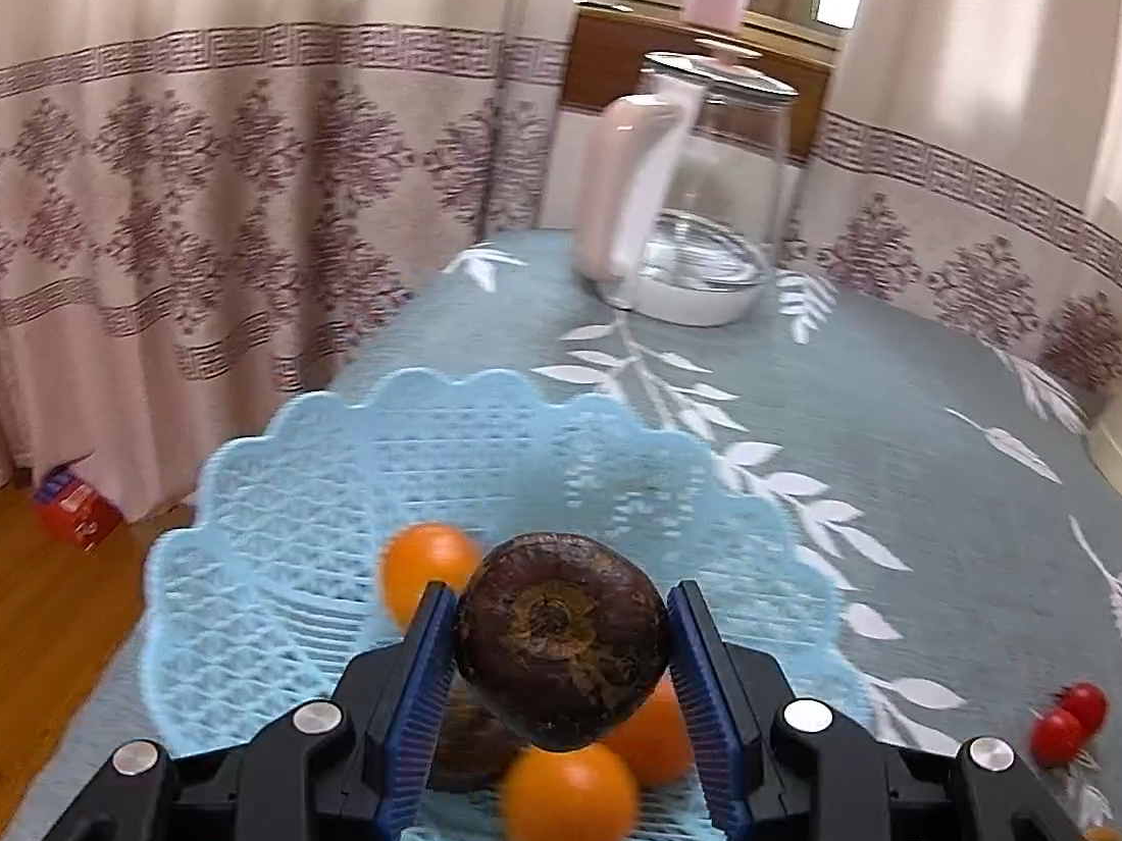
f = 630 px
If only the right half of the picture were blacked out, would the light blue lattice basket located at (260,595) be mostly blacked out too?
no
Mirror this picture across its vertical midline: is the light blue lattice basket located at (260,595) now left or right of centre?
right
